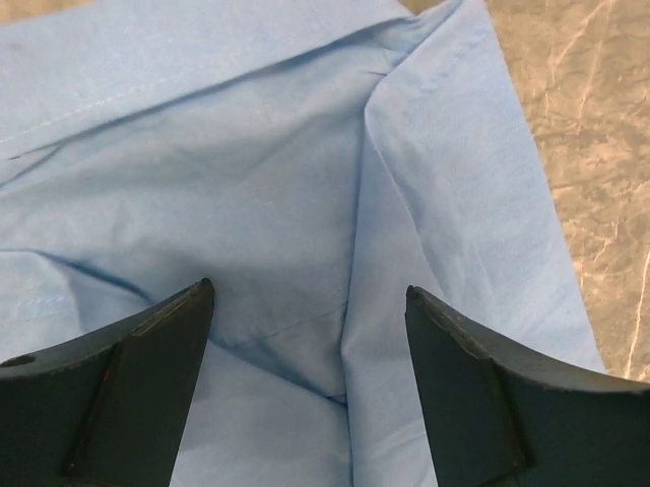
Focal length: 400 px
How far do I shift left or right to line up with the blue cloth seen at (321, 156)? right by 0.4 centimeters
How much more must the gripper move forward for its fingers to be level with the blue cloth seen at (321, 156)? 5.4 centimeters
